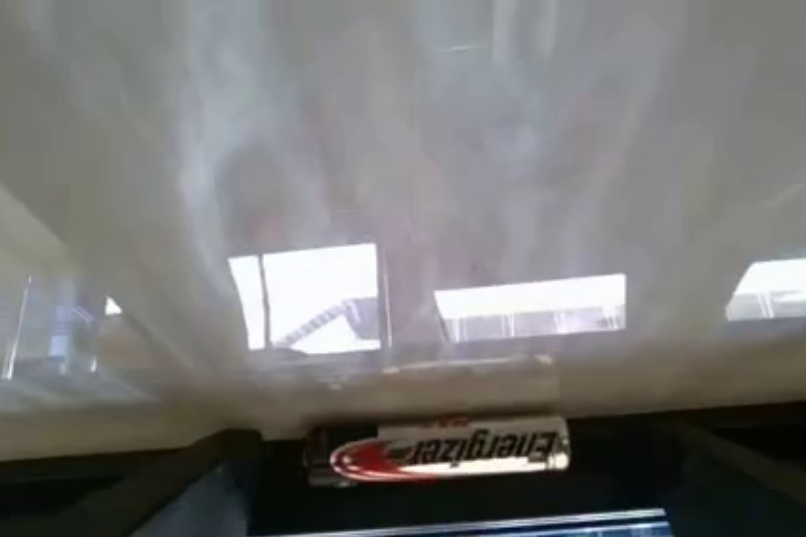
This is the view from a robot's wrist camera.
(1) What's the distance between the gripper's fingertips and the small battery @ (468, 448)? No need to be exact. Tell me briefly.
Solution: I estimate 1 cm.
